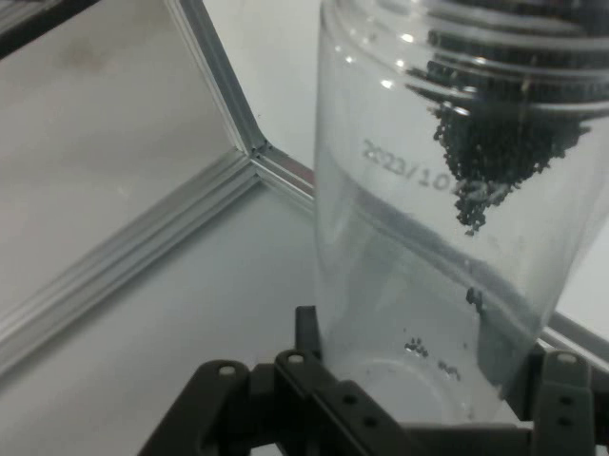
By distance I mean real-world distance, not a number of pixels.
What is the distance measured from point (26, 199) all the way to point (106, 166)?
18.5 cm

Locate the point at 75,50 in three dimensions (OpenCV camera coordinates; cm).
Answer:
(-70.4, -54.8, 178.8)

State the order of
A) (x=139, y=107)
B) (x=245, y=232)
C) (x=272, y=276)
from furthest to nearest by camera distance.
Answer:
(x=139, y=107), (x=245, y=232), (x=272, y=276)

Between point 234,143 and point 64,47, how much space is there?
1.058m

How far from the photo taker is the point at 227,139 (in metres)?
1.200

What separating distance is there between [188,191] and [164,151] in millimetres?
277

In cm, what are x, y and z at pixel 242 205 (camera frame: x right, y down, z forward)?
(-11.6, -4.2, 106.1)

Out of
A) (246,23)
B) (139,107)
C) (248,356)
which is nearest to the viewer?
(246,23)

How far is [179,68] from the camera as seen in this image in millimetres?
1543

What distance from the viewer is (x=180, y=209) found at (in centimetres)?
102.8

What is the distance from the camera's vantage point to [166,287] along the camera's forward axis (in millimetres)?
959

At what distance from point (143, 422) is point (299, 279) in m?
0.298

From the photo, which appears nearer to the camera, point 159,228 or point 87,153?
point 159,228

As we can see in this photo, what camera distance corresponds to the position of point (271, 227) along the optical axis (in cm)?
99.1

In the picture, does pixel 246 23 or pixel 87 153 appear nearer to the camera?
pixel 246 23

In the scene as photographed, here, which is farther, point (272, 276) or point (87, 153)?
point (87, 153)

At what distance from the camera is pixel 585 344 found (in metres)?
0.546

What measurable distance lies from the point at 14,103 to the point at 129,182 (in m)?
0.646

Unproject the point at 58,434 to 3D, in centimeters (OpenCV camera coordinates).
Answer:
(-34.4, 28.9, 81.1)

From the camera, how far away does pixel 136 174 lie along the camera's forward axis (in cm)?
125.3

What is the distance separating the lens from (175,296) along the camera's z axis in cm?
94.1

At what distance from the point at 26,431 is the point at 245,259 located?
403 mm

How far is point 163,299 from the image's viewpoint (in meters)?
0.943
